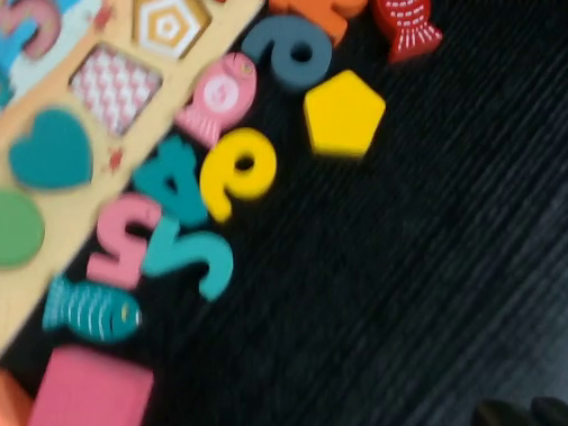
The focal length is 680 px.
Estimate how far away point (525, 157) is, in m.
0.297
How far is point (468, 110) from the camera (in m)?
0.300
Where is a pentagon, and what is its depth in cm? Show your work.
Pixel: (344, 112)
Opposite edges: (323, 154), (356, 75)
Apparent span = sqrt((356 - 323)^2 + (154 - 75)^2) = 86 px
True span: about 3.6 cm
Distance = focal length * true span / apparent span = 680 * 3.6 / 86 = 28.5 cm
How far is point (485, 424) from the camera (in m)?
0.108
